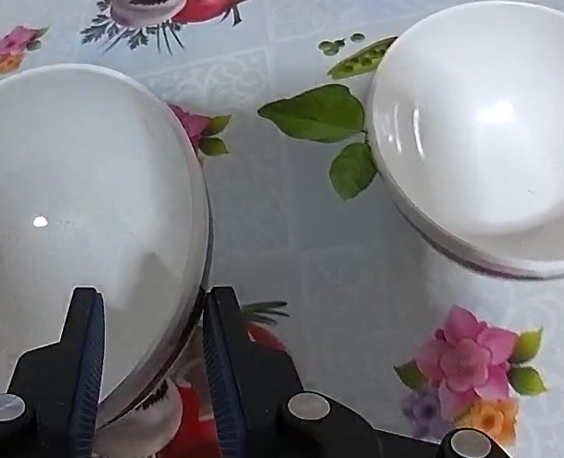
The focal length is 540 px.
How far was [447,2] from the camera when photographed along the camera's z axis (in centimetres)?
27.8

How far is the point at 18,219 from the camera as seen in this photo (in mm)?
163

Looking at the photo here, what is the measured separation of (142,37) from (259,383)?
0.276m

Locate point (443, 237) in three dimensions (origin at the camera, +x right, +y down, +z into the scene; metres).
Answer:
(0.049, 0.003, 0.156)

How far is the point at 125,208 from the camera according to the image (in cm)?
15.8

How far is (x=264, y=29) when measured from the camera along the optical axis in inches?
11.54

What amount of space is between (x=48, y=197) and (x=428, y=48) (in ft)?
0.480

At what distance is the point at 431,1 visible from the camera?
0.280 m

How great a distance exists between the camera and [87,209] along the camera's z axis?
16.2cm

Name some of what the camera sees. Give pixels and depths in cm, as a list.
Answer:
- large white bowl (42, 218): 16.4 cm

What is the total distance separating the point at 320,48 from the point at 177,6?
10.8 cm

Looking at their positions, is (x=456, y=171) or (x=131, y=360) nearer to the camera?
(x=131, y=360)

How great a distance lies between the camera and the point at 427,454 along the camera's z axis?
3.13 inches

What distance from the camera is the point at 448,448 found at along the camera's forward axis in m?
0.077

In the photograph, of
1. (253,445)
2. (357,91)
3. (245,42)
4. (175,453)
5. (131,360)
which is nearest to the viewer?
(253,445)

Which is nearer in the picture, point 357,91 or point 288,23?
point 357,91

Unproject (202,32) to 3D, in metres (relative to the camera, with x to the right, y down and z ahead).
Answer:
(-0.045, -0.116, 0.302)

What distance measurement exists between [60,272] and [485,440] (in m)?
0.135
